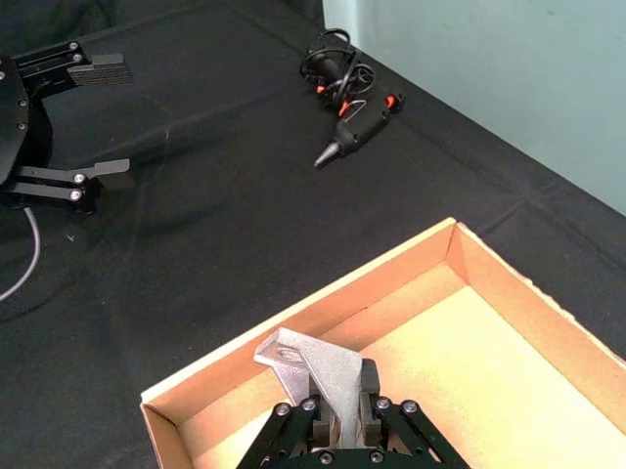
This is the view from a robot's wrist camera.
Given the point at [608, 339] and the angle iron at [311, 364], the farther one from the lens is the point at [608, 339].
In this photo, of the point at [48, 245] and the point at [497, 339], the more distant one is the point at [48, 245].
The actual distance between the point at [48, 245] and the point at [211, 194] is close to 0.13 metres.
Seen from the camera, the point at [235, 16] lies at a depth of 0.55 metres.
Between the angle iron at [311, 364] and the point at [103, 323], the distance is 0.18 metres.
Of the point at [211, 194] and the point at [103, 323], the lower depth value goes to the point at [103, 323].
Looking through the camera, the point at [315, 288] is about 0.26 metres away.
